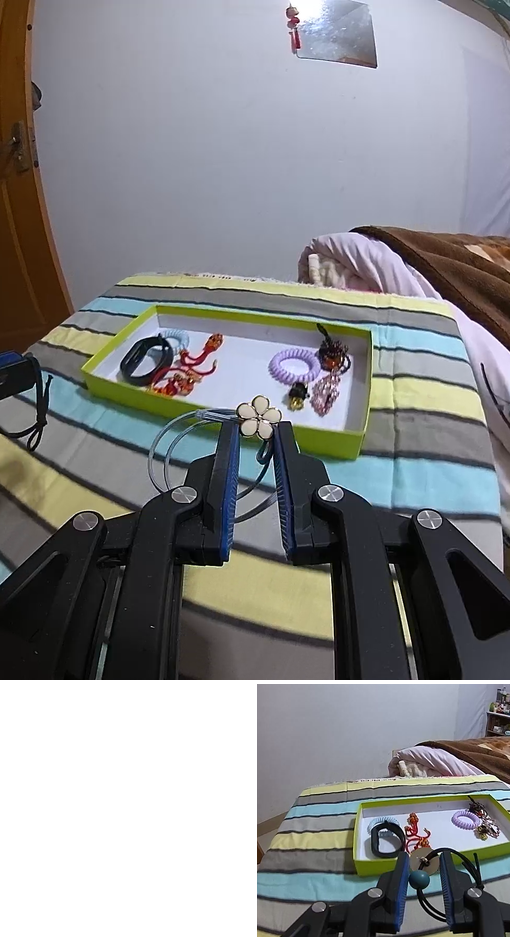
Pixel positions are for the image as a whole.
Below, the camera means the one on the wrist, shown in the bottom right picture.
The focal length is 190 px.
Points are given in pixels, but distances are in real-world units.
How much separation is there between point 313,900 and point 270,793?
118.3 cm

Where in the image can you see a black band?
(385, 843)

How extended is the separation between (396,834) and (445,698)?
68.31 inches

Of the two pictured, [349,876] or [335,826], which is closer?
[349,876]

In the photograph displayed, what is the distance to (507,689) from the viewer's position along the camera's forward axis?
70.41 inches

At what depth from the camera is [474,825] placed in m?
0.312

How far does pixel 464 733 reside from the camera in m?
1.868

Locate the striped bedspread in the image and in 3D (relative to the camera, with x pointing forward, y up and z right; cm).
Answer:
(311, 882), at (24.5, -10.3, -10.9)

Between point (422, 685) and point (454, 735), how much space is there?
0.708 m

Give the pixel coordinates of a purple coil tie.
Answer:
(464, 818)

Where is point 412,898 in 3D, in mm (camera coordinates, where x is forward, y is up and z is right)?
(217, -112, 33)

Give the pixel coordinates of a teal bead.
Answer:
[419, 880]

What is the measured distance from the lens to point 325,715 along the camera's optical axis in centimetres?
110.4

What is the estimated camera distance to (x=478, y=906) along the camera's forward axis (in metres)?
0.060

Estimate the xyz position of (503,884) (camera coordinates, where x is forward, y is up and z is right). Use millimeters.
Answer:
(208, -108, 164)

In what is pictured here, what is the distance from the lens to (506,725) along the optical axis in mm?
1906

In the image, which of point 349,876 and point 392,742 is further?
point 392,742

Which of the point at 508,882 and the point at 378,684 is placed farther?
the point at 378,684

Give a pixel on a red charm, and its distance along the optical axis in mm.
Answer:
(416, 832), 316 mm

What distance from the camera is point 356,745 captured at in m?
1.334

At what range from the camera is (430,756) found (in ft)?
2.335

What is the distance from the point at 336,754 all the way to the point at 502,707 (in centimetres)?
219.6
